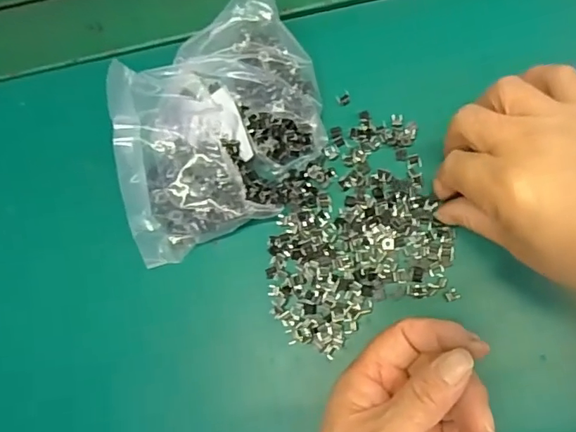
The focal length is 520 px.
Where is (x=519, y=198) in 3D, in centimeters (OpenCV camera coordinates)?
(10.3, -0.8, 22.1)

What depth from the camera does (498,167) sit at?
0.763ft

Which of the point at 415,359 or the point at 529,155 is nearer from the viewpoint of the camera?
the point at 529,155

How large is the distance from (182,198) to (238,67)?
0.256 ft

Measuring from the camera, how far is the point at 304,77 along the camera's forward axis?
32.8 cm

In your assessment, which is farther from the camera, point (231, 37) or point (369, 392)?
point (231, 37)

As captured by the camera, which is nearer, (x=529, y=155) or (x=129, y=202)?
(x=529, y=155)

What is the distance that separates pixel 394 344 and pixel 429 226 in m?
0.082

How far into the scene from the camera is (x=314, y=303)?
30.8cm

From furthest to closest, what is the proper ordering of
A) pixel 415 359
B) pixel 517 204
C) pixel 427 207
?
1. pixel 427 207
2. pixel 415 359
3. pixel 517 204

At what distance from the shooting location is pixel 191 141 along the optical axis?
33.2cm

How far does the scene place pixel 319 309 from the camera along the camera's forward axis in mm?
307

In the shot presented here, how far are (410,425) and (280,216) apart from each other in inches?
5.73

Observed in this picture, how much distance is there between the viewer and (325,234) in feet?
1.028

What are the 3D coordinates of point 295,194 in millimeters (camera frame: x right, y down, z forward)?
(6, -13, 322)

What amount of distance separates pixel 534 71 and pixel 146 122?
0.210 m

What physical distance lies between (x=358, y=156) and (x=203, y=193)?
0.308 ft

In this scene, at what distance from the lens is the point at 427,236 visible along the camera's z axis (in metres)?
0.300

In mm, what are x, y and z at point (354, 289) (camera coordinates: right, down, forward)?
(39, 43, 303)

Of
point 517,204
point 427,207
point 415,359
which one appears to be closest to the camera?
point 517,204

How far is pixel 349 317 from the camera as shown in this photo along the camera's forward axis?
0.300 meters

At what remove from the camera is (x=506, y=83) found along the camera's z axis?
9.94 inches

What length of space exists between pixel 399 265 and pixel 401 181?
52 millimetres
